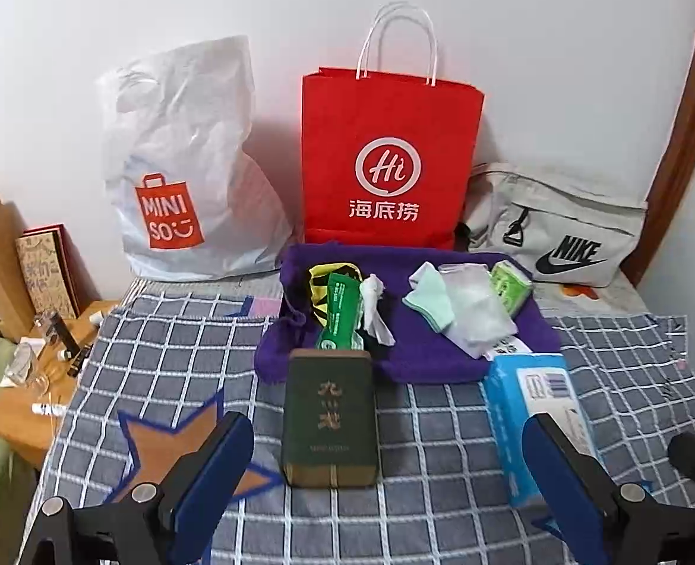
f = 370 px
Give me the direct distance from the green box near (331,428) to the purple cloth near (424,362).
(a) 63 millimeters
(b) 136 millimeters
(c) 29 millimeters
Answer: b
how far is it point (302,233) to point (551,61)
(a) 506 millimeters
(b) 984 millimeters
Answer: a
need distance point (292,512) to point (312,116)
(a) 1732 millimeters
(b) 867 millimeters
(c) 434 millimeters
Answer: c
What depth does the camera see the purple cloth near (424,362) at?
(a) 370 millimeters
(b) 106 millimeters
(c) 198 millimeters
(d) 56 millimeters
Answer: a
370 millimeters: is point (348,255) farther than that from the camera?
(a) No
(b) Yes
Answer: b
